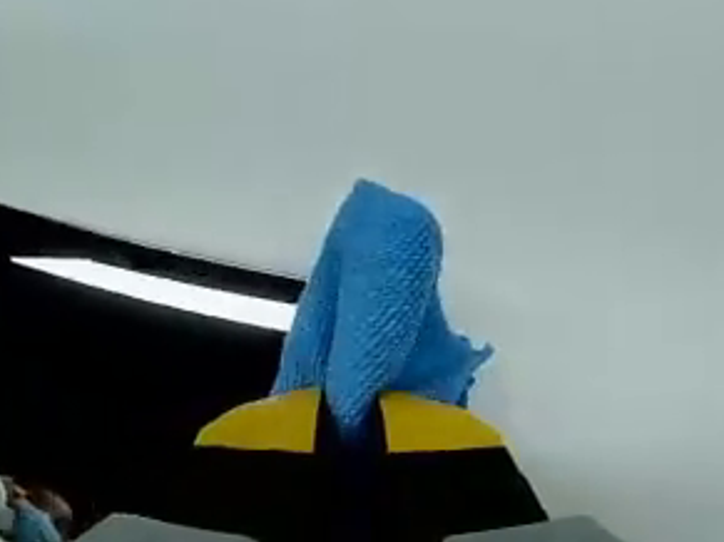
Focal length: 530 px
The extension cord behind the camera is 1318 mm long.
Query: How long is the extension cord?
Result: 1318 mm
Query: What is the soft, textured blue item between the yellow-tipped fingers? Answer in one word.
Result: Cloth
Query: Where along the depth axis is the spot at <100, 65>, counting from the camera, in mm? Digits only.
Result: 253
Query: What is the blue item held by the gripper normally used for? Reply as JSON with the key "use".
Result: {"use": "wiping and cleaning"}
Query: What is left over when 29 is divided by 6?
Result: 5 is left over
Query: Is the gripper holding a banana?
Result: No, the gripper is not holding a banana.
